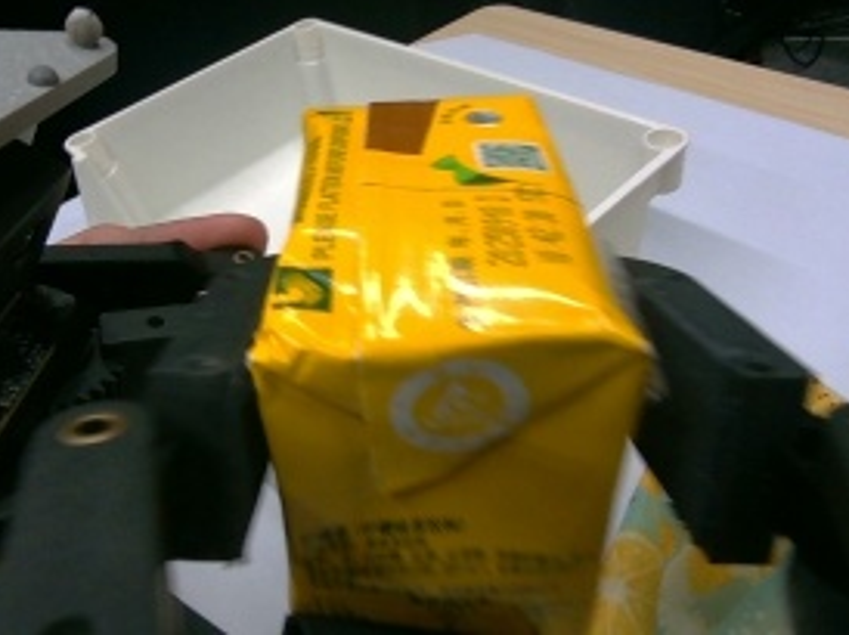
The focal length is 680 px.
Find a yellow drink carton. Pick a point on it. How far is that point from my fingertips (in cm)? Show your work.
Where the fingertips would meet: pixel (439, 301), depth ≈ 11.2 cm
Yellow drink carton: pixel (453, 351), depth ≈ 6.4 cm
Ahead = object depth - fingertip depth = 6.4 - 11.2 = -4.8 cm
Right of the fingertips ≈ -0.2 cm
Down from the fingertips ≈ 0.2 cm
Total distance = √(ahead² + right² + down²) = √((-4.8)² + (-0.2)² + 0.2²) = 4.8 cm
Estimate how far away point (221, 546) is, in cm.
7.3
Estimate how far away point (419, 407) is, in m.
0.067
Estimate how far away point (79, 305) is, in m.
0.136
